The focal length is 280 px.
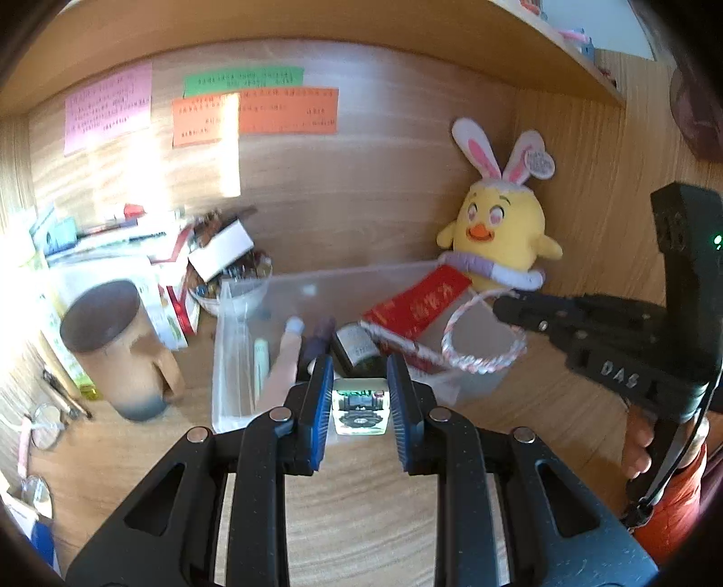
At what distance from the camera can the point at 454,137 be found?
363 millimetres

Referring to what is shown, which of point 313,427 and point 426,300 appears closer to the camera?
point 313,427

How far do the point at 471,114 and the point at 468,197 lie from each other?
0.461 ft

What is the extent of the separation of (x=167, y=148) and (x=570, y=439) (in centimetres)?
56.6

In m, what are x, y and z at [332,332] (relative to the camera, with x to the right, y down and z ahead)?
(-0.030, 0.042, 0.285)

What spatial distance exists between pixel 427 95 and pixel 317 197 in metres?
0.22

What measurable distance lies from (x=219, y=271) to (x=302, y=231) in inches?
5.34

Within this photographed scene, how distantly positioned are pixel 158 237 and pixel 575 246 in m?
0.53

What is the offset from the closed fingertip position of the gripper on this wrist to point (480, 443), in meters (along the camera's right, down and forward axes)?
(0.031, 0.005, -0.070)

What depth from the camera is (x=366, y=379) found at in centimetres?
11.3

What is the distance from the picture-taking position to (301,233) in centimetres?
37.9

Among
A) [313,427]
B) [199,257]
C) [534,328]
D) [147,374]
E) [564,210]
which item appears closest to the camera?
[313,427]

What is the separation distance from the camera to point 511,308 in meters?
0.16

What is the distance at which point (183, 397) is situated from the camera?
0.22 meters

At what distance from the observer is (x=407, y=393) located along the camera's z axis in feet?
0.28

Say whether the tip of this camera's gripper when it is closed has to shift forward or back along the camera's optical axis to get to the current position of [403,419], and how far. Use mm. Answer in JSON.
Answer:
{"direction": "back", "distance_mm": 56}

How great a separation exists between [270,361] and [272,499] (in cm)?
24.4

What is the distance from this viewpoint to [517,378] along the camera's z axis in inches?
10.87

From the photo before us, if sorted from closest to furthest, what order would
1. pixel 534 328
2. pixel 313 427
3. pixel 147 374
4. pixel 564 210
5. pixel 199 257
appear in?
pixel 313 427, pixel 534 328, pixel 147 374, pixel 199 257, pixel 564 210

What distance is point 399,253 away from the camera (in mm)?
460

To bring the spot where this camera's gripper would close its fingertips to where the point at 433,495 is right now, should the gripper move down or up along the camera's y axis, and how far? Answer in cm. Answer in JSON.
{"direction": "down", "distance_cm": 12.8}

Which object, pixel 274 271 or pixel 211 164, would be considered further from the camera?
pixel 274 271

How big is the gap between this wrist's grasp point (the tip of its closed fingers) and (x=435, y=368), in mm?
163

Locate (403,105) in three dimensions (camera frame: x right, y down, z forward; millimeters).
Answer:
(58, -257, 318)

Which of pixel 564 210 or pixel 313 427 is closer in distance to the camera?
pixel 313 427

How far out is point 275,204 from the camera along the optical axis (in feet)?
1.12

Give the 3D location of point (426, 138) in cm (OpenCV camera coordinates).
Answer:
(9.5, -22.7, 35.7)
